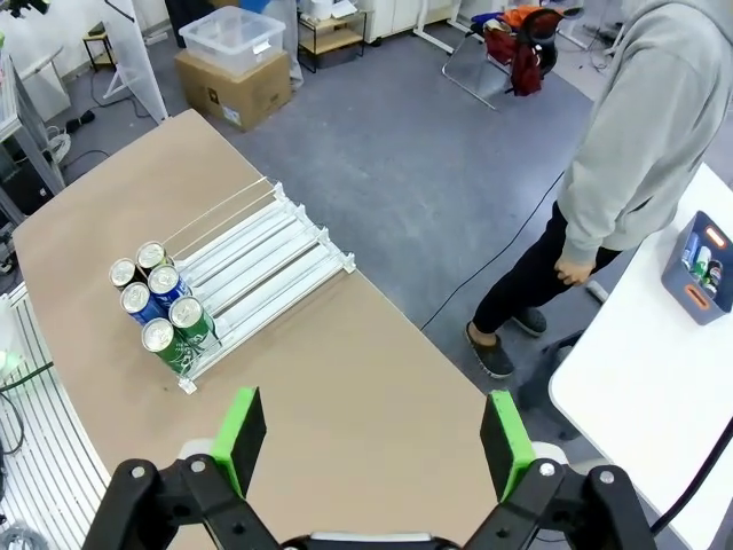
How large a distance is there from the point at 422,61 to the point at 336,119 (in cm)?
90.8

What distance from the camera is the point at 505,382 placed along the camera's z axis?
63.46 inches

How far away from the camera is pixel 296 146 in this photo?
6.878 feet

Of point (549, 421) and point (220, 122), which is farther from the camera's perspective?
point (220, 122)

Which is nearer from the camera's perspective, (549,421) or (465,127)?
(549,421)

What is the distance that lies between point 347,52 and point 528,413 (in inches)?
93.07

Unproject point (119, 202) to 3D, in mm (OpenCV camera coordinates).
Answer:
(-568, -194, 822)

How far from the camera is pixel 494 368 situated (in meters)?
1.572

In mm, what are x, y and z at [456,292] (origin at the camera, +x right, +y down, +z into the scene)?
(397, 29, 1774)

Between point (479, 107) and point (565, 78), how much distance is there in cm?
103.8

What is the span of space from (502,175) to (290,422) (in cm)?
188.9

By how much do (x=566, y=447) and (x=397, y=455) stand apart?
1242mm

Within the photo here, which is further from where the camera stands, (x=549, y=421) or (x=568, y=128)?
(x=568, y=128)

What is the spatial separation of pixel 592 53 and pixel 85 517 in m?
4.484

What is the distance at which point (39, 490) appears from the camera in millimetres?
626

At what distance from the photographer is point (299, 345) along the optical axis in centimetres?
69.9

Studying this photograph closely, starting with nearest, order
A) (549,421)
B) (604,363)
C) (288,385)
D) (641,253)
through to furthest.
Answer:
1. (288,385)
2. (604,363)
3. (641,253)
4. (549,421)

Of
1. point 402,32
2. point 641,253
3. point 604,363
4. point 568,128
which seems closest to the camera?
point 604,363

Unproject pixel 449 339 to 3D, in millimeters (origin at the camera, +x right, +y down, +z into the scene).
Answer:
(348, 222, 1676)

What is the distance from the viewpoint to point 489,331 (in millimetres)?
1526

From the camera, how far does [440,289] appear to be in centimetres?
177.6

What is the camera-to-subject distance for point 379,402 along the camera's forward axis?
26.08 inches

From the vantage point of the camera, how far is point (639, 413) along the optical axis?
26.29 inches
